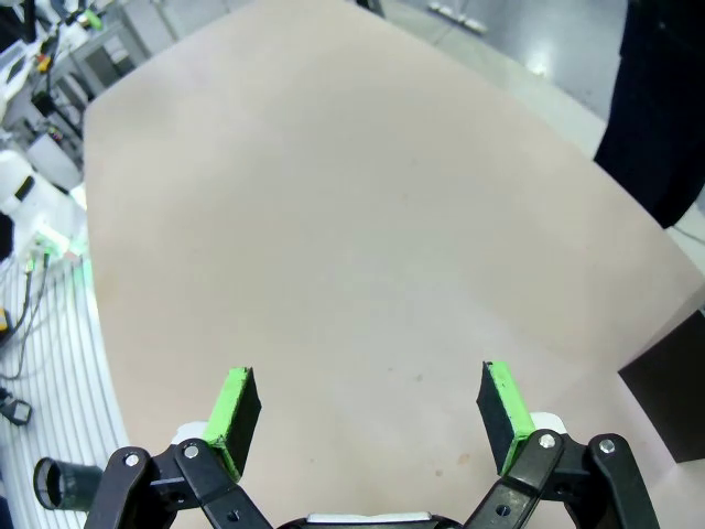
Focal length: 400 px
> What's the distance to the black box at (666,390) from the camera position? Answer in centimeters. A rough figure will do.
roughly 23 cm
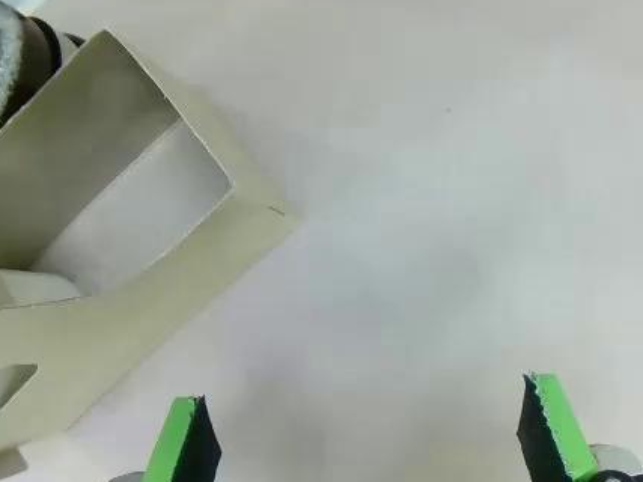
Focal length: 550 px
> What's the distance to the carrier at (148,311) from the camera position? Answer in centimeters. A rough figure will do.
roughly 22 cm
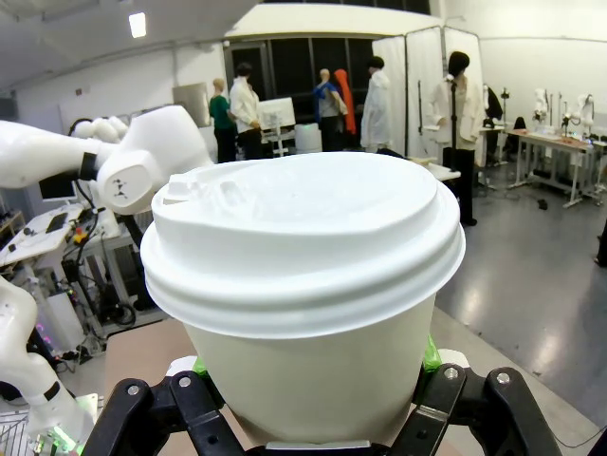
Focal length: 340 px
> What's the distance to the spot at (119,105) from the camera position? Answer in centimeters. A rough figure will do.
roughly 524 cm
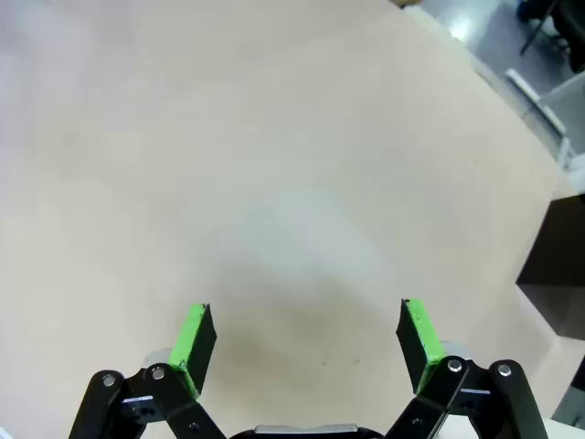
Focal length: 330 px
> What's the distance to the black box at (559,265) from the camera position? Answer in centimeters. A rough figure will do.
roughly 24 cm
